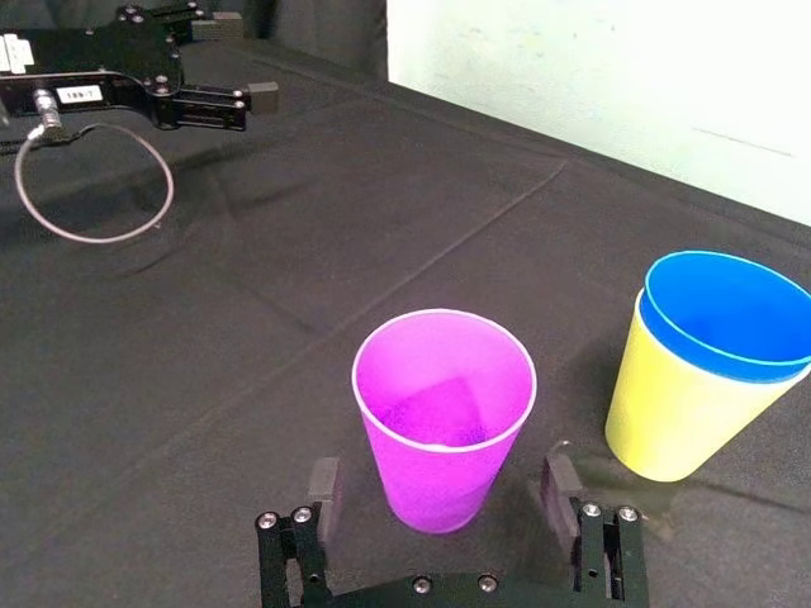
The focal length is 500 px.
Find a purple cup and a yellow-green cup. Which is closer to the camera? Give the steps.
Purple cup: pixel (444, 380), depth ≈ 21.8 cm
Yellow-green cup: pixel (722, 385), depth ≈ 17.3 cm
Compare the depths: 17.3 < 21.8
Closer: yellow-green cup
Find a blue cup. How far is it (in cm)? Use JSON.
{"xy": [722, 310], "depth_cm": 21.5}
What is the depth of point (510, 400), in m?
0.19
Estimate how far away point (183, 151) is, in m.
0.48
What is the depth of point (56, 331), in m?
0.30
